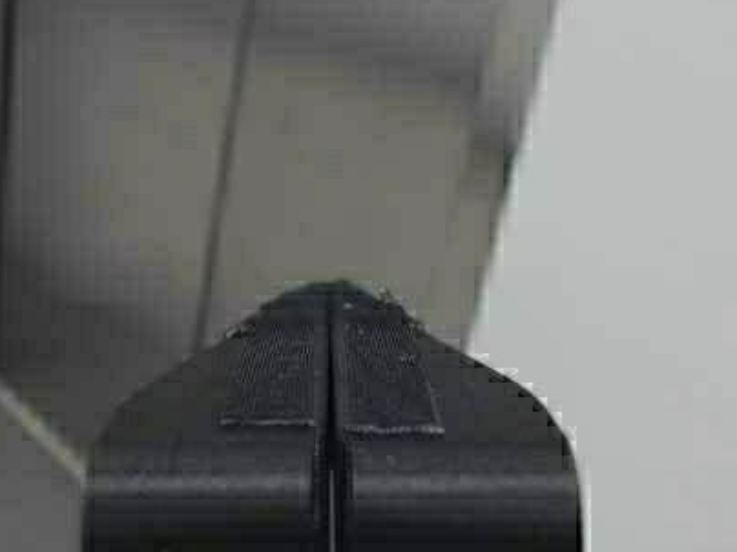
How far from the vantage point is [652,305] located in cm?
76.6

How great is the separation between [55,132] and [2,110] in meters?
0.146

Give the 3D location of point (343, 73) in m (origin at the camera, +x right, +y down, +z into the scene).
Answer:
(-0.025, -0.206, 1.235)

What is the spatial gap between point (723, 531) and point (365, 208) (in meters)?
0.576

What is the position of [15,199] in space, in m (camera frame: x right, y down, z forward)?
(-0.515, -0.112, 1.770)

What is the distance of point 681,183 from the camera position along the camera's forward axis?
73.6 cm

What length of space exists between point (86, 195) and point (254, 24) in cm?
43.0

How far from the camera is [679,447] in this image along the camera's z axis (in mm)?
772

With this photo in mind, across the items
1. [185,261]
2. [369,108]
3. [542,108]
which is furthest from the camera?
[185,261]

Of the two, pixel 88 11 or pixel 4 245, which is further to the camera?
pixel 4 245

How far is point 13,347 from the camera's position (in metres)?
1.856

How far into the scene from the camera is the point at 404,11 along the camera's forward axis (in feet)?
3.776

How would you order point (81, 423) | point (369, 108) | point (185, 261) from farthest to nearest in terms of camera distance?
point (81, 423), point (185, 261), point (369, 108)

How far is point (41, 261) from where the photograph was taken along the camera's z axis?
1746mm

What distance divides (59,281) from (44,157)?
0.177m

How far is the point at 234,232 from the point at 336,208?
18.5 centimetres

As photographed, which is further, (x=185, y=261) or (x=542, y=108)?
(x=185, y=261)

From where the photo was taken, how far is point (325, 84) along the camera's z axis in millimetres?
1259

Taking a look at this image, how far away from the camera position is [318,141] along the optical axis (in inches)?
50.54

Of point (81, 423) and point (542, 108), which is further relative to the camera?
point (81, 423)

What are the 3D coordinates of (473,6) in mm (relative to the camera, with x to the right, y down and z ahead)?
(93, -241, 1086)

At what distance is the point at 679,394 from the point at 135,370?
3.260 feet

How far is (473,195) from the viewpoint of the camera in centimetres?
85.4
